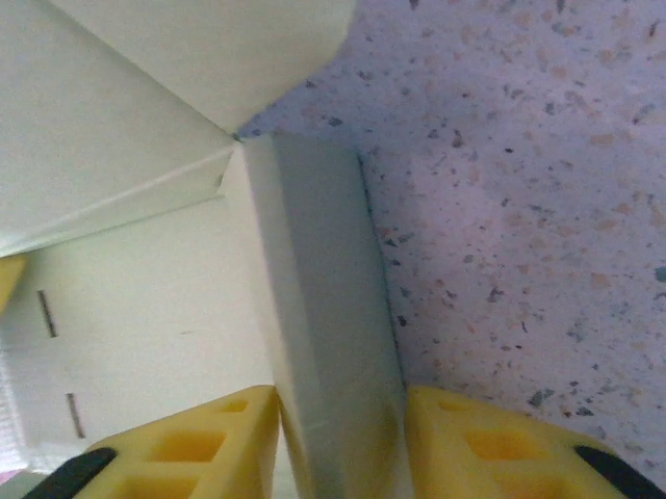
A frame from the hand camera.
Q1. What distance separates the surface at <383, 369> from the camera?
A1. approx. 9.2 cm

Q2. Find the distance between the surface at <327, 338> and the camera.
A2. approx. 7.5 cm

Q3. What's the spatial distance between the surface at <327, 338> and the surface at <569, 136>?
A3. approx. 6.3 cm

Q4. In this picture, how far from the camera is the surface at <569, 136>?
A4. approx. 8.1 cm

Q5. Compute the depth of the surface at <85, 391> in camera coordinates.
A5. approx. 16.4 cm

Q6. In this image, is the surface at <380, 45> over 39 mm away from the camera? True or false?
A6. true

